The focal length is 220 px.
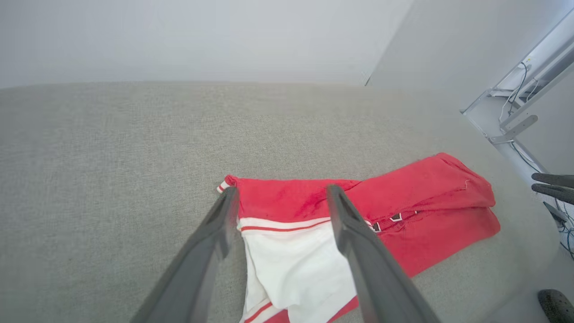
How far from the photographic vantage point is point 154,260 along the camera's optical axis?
21.4 cm

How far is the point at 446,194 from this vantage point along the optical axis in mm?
351

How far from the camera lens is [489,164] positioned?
19.12 inches

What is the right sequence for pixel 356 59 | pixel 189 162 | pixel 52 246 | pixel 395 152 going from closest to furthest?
pixel 52 246 → pixel 189 162 → pixel 395 152 → pixel 356 59

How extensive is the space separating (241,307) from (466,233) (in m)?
0.349

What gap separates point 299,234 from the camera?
0.251 m

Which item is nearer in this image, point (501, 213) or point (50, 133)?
point (50, 133)

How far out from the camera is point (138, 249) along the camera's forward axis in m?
0.215

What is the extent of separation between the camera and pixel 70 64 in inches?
17.09

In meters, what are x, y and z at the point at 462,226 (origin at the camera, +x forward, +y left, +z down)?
(0.337, -0.275, 0.112)

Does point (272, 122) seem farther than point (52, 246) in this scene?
Yes

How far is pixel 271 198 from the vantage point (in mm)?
268

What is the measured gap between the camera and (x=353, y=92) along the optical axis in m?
0.512

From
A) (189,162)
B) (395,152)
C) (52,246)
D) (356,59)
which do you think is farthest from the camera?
(356,59)

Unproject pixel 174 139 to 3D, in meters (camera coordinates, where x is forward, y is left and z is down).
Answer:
(0.301, 0.154, -0.022)

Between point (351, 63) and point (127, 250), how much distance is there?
29.25 inches

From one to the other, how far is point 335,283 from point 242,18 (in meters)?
0.541

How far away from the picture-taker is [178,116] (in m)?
0.330

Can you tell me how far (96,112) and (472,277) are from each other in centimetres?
59.3

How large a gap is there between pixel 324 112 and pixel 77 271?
39.8 centimetres

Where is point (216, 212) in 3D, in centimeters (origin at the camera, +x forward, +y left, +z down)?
(8.5, 2.7, 2.2)

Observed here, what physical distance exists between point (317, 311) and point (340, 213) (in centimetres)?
19.2

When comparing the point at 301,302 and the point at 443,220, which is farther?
the point at 443,220
